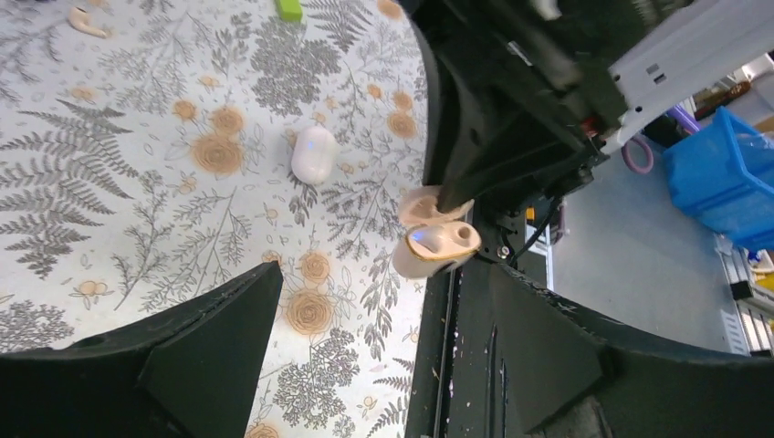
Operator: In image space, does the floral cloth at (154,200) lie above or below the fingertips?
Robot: above
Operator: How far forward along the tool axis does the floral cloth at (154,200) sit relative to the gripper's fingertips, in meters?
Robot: 0.145 m
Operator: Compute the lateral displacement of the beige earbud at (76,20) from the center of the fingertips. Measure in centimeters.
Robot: 29.5 cm left
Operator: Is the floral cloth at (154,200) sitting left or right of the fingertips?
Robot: left
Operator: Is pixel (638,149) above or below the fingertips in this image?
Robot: above
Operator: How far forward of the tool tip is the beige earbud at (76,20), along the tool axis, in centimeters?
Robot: 30.3 cm
